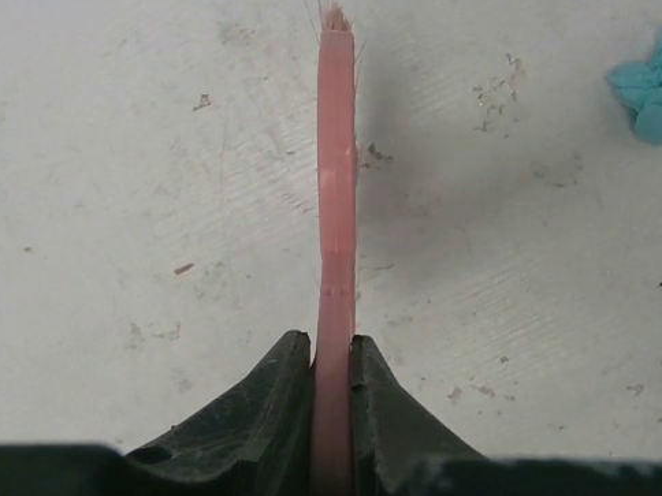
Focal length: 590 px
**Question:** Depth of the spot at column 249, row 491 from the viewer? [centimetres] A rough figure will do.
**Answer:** 6cm

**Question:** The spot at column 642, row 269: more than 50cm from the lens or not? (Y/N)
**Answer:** N

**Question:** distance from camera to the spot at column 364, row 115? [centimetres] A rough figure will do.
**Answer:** 31cm

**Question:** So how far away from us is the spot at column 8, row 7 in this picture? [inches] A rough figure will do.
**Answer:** 13in

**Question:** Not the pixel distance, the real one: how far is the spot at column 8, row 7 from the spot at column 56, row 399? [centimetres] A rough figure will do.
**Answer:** 23cm

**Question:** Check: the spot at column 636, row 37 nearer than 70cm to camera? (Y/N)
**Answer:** Y

